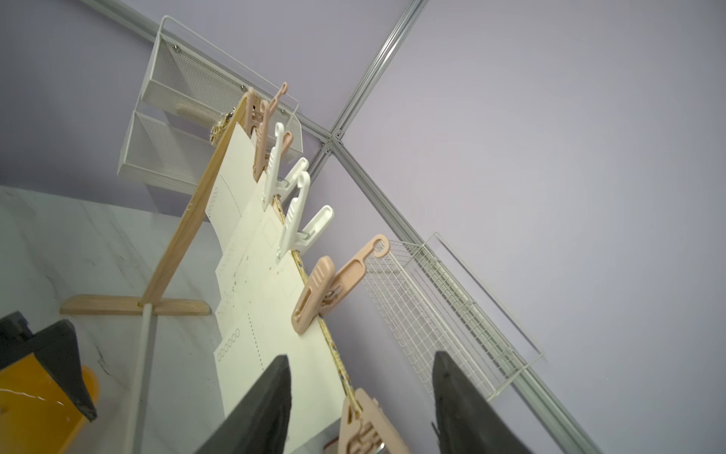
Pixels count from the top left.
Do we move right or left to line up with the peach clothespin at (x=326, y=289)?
From what I can see, left.
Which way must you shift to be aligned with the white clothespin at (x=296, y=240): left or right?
Hmm, left.
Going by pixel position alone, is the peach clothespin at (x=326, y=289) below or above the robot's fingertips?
In the image, the peach clothespin at (x=326, y=289) is above the robot's fingertips.
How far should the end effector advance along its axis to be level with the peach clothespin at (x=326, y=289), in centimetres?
4.6 cm ahead.
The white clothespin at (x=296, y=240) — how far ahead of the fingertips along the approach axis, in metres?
The white clothespin at (x=296, y=240): 0.093 m.
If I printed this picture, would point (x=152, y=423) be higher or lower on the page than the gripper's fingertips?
In the picture, point (x=152, y=423) appears lower than the gripper's fingertips.
